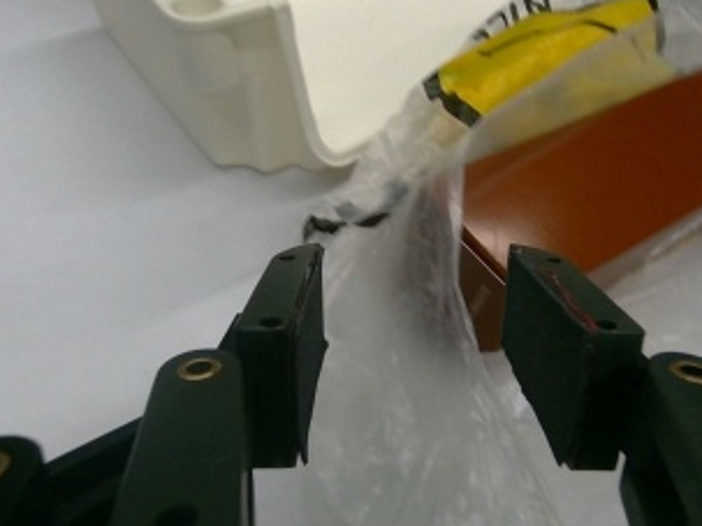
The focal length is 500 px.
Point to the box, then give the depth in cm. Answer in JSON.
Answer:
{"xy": [661, 163], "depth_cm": 15.7}

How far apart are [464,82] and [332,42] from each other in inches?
5.49

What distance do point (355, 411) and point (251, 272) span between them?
0.068 metres

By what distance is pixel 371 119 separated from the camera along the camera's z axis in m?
0.248

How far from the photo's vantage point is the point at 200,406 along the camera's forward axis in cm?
6.1

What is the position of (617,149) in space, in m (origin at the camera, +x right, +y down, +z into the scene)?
(0.087, -0.037, 0.159)

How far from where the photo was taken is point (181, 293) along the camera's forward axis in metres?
0.184

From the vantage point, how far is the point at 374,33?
0.294 m

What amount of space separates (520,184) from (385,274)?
0.055 meters

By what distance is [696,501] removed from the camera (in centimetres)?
5.1

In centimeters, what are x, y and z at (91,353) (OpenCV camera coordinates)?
(-8.6, 3.0, 17.0)

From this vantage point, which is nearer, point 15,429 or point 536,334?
point 536,334

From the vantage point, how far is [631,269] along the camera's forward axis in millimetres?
161

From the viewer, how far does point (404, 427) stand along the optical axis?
150 millimetres

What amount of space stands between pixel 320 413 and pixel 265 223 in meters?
0.084

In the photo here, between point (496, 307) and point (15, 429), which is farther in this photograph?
point (15, 429)

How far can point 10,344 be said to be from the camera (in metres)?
0.171

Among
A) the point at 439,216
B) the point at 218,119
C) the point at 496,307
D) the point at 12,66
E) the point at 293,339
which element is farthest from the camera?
the point at 12,66
